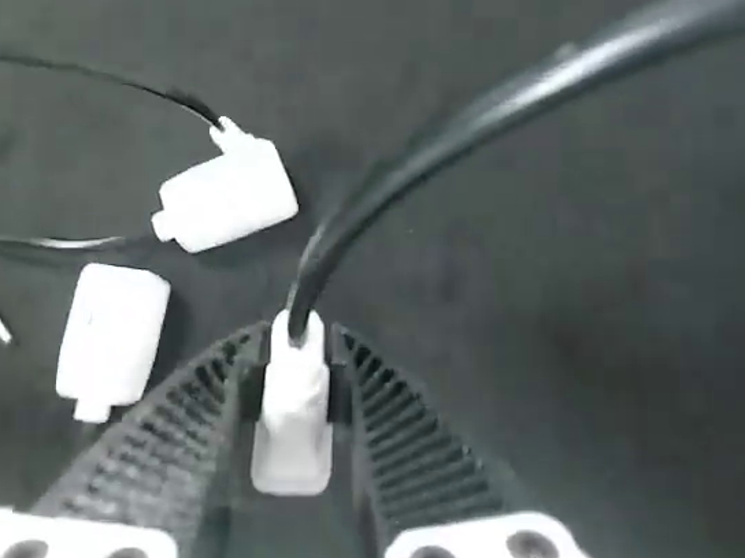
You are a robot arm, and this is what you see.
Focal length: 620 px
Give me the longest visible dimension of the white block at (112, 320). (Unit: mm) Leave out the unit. 58
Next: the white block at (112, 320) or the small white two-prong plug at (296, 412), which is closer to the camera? small white two-prong plug
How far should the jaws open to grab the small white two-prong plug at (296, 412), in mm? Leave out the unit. 13
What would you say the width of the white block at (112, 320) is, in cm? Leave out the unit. 3.4
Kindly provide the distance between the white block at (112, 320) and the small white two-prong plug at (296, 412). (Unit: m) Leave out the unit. 0.141
